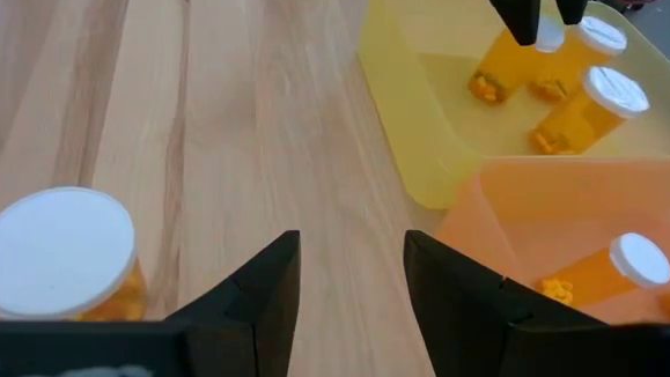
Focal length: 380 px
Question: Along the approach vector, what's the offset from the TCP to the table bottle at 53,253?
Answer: 0.3 in along the approach axis.

